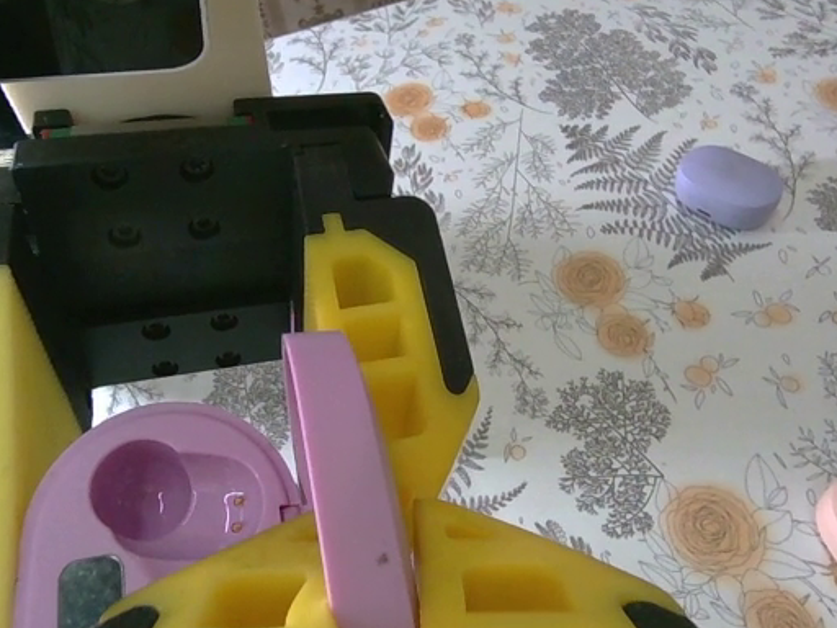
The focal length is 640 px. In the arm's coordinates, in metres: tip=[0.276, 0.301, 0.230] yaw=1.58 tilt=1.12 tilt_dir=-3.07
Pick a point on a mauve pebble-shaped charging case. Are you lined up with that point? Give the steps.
Mauve pebble-shaped charging case: pixel (723, 183)
Going straight down, the gripper lands at: (388, 532)
Offset right in the picture ≈ 0.178 m
Offset up in the picture ≈ 0.245 m
Picture right, in the arm's axes = (cos(yaw), sin(yaw)) = (cos(1.58), sin(1.58)) = (-0.009, 1.000)
Picture up, in the arm's axes = (-sin(yaw), cos(yaw)) = (-1.000, -0.009)
Move = offset right × picture right + offset up × picture up = 0.178 × (-0.009, 1.000) + 0.245 × (-1.000, -0.009) = (-0.247, 0.176) m
New position = tip + move = (0.276, 0.301) + (-0.247, 0.176) = (0.029, 0.477) m
Length of the move = √((-0.247)² + 0.176²) = 0.303 m
Lined up (within 0.02 m)? 0.303 ≥ 0.02, so no
